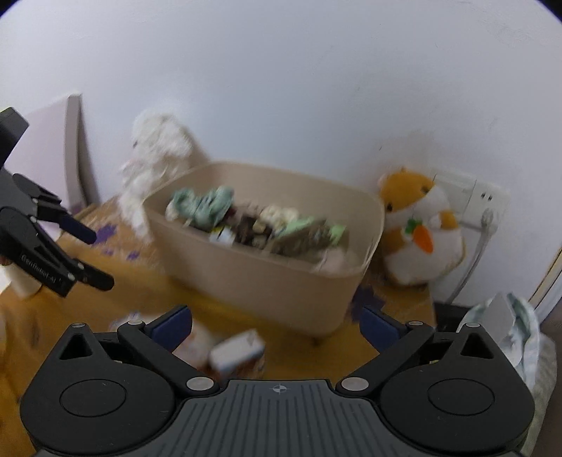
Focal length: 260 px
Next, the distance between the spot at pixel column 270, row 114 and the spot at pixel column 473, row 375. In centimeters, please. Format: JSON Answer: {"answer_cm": 44.2}
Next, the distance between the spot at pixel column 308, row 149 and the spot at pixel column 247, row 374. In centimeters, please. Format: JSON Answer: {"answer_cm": 35.2}
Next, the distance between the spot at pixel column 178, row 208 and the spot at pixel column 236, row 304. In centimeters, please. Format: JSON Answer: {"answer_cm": 16.7}
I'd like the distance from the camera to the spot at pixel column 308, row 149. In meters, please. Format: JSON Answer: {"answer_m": 0.421}
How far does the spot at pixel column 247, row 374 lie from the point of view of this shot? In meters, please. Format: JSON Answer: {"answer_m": 0.242}
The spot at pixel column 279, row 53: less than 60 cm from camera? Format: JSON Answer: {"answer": true}
